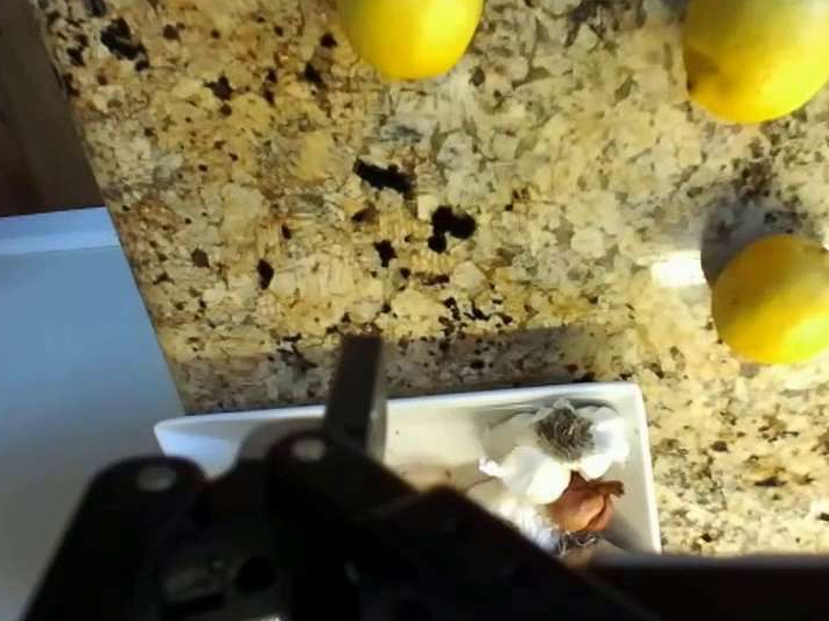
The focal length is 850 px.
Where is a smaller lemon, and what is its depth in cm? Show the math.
Pixel: (785, 293)
Edge pixels: (735, 256), (826, 347)
Apparent size = sqrt((826 - 735)^2 + (347 - 256)^2) = 129 px
Real size: about 5.5 cm
Distance from the camera = focal length * real size / apparent size = 850 * 5.5 / 129 = 36.2 cm
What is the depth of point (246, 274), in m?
0.458
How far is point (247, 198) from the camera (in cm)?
43.4
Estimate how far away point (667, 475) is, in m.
0.496
